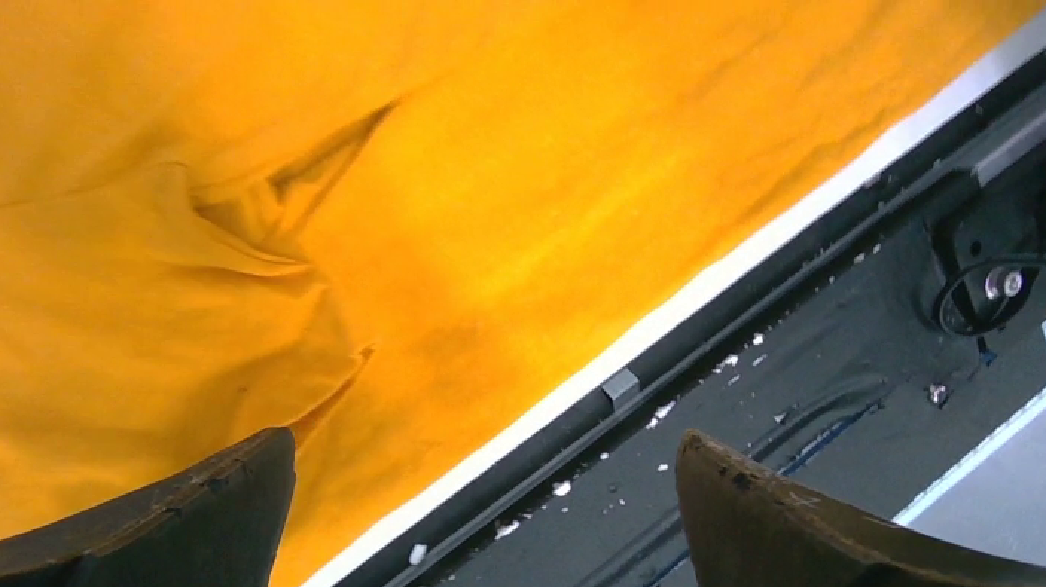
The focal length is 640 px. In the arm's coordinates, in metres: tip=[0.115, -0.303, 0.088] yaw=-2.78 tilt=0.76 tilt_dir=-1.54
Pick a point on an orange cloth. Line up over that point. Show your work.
Orange cloth: at (180, 185)
Going straight down, the gripper lands at: (417, 383)
Offset right in the picture ≈ -0.070 m
Offset up in the picture ≈ 0.065 m
Picture right, in the arm's axes = (cos(yaw), sin(yaw)) = (cos(-2.78), sin(-2.78)) = (-0.935, -0.354)
Picture up, in the arm's axes = (-sin(yaw), cos(yaw)) = (0.354, -0.935)
Move = offset right × picture right + offset up × picture up = -0.070 × (-0.935, -0.354) + 0.065 × (0.354, -0.935) = (0.088, -0.036) m
Goal = tip + move = (0.115, -0.303) + (0.088, -0.036) = (0.203, -0.339) m
Distance to move = √(0.088² + (-0.036)²) = 0.095 m
Lined up already (within 0.02 m)? 0.095 ≥ 0.02, so no
